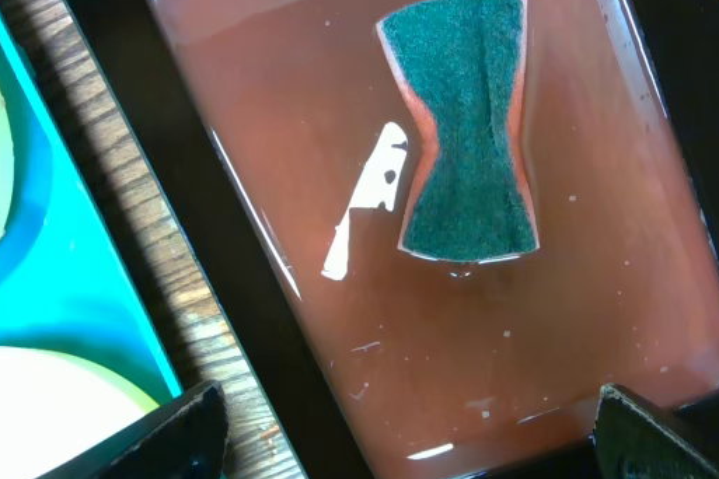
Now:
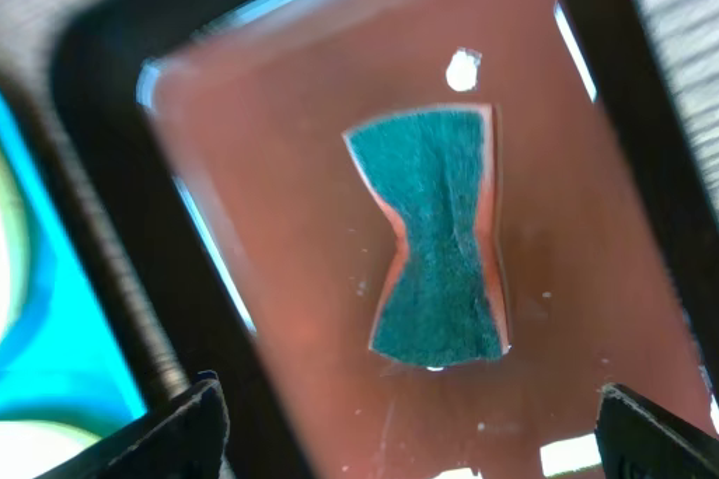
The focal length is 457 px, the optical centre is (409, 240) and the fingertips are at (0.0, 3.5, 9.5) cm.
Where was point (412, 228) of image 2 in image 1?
[447, 117]
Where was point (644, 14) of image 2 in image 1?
out of view
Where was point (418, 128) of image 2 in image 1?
[459, 9]
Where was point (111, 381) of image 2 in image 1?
[118, 307]
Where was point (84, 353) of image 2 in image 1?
[85, 277]
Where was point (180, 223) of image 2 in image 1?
[193, 125]
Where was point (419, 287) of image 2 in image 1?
[457, 176]
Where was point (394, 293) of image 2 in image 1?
[428, 186]
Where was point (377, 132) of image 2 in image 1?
[415, 15]
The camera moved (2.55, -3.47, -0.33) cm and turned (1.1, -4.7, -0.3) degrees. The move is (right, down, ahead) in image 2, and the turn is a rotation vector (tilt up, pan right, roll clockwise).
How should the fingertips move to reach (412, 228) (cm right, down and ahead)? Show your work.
In image 1: (447, 117)
Lens distortion: small
With the camera's turn undone = (447, 117) rotated by (-1.1, 4.7, 0.3) degrees = (485, 125)
Shift in y = 125 - 228 = -103 px
Pixels from centre = 125 - 240 = -115 px
Depth = (focal length × move down - pixels from centre × move ahead) / shift = (457 × (-3.47) - (-115) × (-0.33)) / (-103) = (-1585.79 - 37.95) / (-103) = -1623.74 / (-103) = 15.8 cm
Right of the camera = (x - centre x) × depth / focal length = (412 - 409) × 15.8 / 457 = 0.1 cm
Down from the camera = (y - centre y) × depth / focal length = (228 - 240) × 15.8 / 457 = -0.4 cm
Offset = (right, down, depth) - fingertips = (0.1, -0.4, 15.8) - (0.0, 3.5, 9.5) = (0.1, -3.9, 6.3) cm
Between the fingers? no
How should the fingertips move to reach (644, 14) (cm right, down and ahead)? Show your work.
In image 1: out of view, so can't triangulate
Depth ≈ 16.5 cm
Right of the camera ≈ 8.6 cm
Down from the camera ≈ -8.3 cm
Offset = (right, down, depth) - fingertips = (8.6, -8.3, 16.5) - (0.0, 3.5, 9.5) = (8.6, -11.8, 7.0) cm
Between the fingers? no
